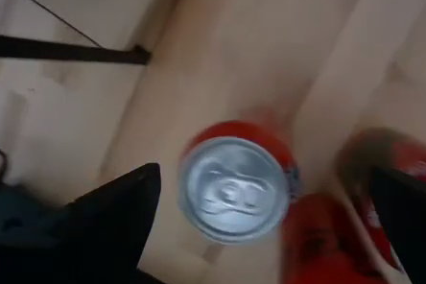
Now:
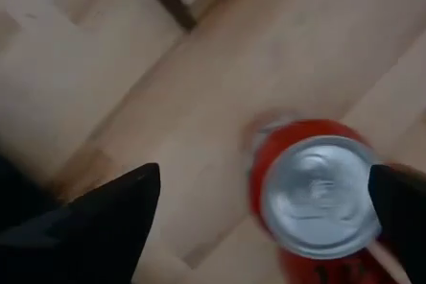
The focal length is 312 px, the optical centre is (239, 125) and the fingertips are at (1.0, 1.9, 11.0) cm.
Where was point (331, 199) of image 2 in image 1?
[238, 192]
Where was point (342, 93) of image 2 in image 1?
[302, 69]
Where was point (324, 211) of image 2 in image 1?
[232, 205]
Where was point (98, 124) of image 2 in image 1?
[103, 157]
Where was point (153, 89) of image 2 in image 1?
[136, 119]
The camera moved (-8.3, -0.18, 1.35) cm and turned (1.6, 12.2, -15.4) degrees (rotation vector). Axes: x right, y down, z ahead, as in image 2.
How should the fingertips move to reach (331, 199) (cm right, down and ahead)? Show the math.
Same point in image 1: (238, 192)
Lens distortion: small
With the camera's turn undone = (238, 192) rotated by (-1.6, -12.2, 15.4) degrees = (151, 191)
Shift in x = 151 − 331 = -180 px
Pixels from centre = 151 − 239 = -88 px
Depth = (focal length × move right − pixels from centre × move ahead) ÷ shift = (312 × (-8.3) − (-88) × 1.35) ÷ (-180) = (-2589.6 − (-118.8)) ÷ (-180) = -2470.8 ÷ (-180) = 13.7 cm
Right of the camera = (x − centre x) × depth ÷ focal length = (331 − 239) × 13.7 ÷ 312 = 4.0 cm
Down from the camera = (y − centre y) × depth ÷ focal length = (199 − 125) × 13.7 ÷ 312 = 3.2 cm
Offset = (right, down, depth) − fingertips = (4.0, 3.2, 13.7) − (1.0, 1.9, 11.0) = (3.0, 1.3, 2.7) cm
If I closed now, would that point be between the fingertips? no
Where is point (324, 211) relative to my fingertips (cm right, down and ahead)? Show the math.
Same point in image 1: (232, 205)
Lens distortion: small
With the camera's turn undone = (232, 205) rotated by (-1.6, -12.2, 15.4) degrees = (141, 203)
Shift in x = 141 − 324 = -183 px
Pixels from centre = 141 − 239 = -98 px
Depth = (focal length × move right − pixels from centre × move ahead) ÷ shift = (312 × (-8.3) − (-98) × 1.35) ÷ (-183) = (-2589.6 − (-132.3)) ÷ (-183) = -2457.3 ÷ (-183) = 13.4 cm
Right of the camera = (x − centre x) × depth ÷ focal length = (324 − 239) × 13.4 ÷ 312 = 3.7 cm
Down from the camera = (y − centre y) × depth ÷ focal length = (211 − 125) × 13.4 ÷ 312 = 3.7 cm
Offset = (right, down, depth) − fingertips = (3.7, 3.7, 13.4) − (1.0, 1.9, 11.0) = (2.7, 1.8, 2.4) cm
If I closed now, would that point be between the fingertips? no
